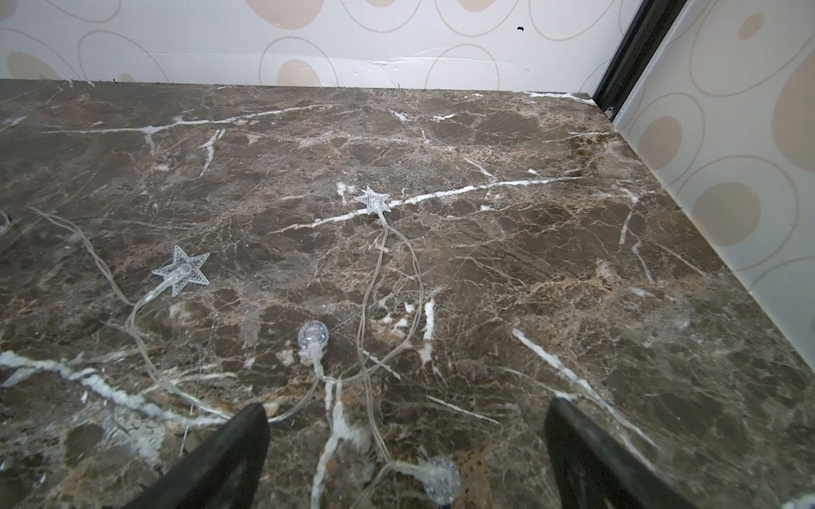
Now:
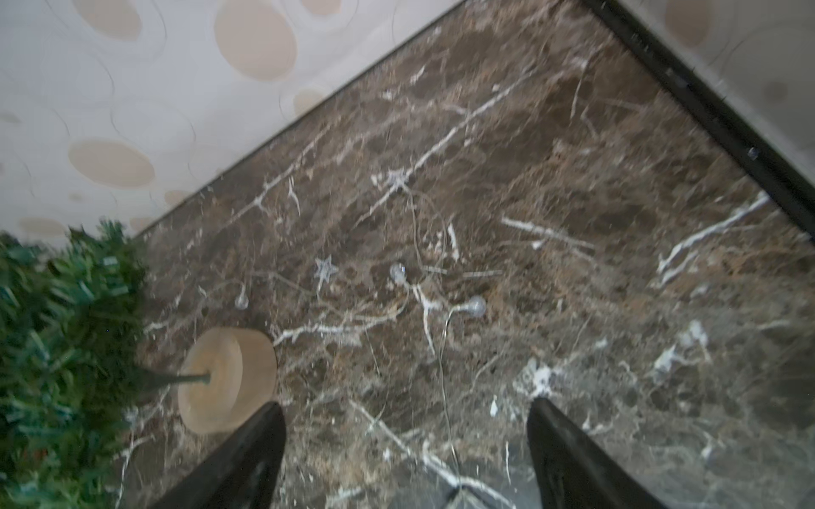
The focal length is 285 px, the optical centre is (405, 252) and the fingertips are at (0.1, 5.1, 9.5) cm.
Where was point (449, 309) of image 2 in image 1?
[381, 459]
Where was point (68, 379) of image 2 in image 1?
out of view
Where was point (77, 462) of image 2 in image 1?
out of view
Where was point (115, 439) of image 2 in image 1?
out of view
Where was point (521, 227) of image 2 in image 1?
[542, 358]
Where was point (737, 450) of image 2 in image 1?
out of view
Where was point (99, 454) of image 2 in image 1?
out of view
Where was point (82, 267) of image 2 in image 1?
out of view
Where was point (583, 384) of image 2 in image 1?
out of view
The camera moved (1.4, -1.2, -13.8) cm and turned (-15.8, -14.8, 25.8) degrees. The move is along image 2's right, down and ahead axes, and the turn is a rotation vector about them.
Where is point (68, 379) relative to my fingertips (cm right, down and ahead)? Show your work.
Same point in image 1: out of view, so can't triangulate
Depth by eye: about 16.7 cm
Right of the camera: about -19.8 cm
Down from the camera: about 6.9 cm
Offset = (right, down, depth) - fingertips = (-19.8, 6.9, 16.7) - (0.1, 5.1, 9.5) = (-19.9, 1.8, 7.2) cm
Between the fingers? no
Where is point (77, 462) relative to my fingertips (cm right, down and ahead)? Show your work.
Same point in image 1: out of view, so can't triangulate
Depth by eye: about 17.1 cm
Right of the camera: about -19.8 cm
Down from the camera: about 11.8 cm
Offset = (right, down, depth) - fingertips = (-19.8, 11.8, 17.1) - (0.1, 5.1, 9.5) = (-19.9, 6.7, 7.6) cm
Between the fingers? no
